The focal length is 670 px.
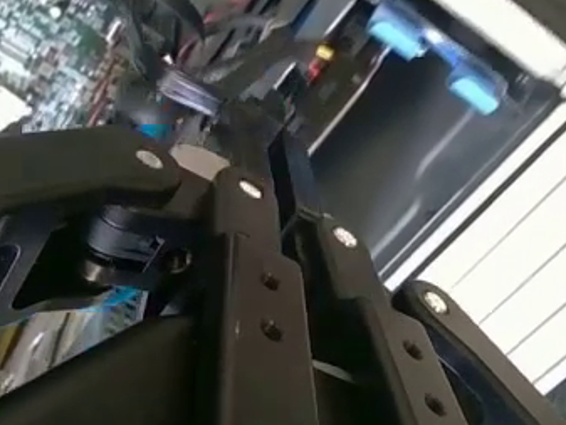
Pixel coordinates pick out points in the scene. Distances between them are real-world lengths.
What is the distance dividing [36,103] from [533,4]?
254 millimetres

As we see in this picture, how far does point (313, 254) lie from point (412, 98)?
6.81 inches

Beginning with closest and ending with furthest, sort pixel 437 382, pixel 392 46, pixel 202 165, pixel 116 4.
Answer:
pixel 437 382, pixel 202 165, pixel 392 46, pixel 116 4

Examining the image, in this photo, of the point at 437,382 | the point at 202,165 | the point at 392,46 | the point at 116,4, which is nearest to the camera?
the point at 437,382

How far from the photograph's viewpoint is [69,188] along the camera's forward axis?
0.311 ft

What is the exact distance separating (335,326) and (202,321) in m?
0.027

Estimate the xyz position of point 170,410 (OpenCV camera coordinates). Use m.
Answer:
(-0.013, 0.023, 0.077)

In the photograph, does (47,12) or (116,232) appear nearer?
(116,232)

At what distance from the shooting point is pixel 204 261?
0.331 feet

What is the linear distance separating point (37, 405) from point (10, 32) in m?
0.295

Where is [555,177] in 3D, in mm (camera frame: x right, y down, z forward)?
(164, -22, 413)

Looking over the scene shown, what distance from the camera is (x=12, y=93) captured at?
33.6 cm

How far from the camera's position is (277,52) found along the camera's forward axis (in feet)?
0.677

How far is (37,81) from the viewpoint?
1.096ft

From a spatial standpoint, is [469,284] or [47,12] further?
[469,284]

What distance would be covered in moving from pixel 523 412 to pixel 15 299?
7.8 centimetres

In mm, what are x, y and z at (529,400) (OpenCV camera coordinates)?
(38, 29, 107)

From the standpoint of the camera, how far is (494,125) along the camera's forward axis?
0.227 metres

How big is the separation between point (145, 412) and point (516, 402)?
5.9 centimetres

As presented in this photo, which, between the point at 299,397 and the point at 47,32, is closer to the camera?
the point at 299,397

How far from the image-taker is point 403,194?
0.256m

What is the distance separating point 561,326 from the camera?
1.603ft

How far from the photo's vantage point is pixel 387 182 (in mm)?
268
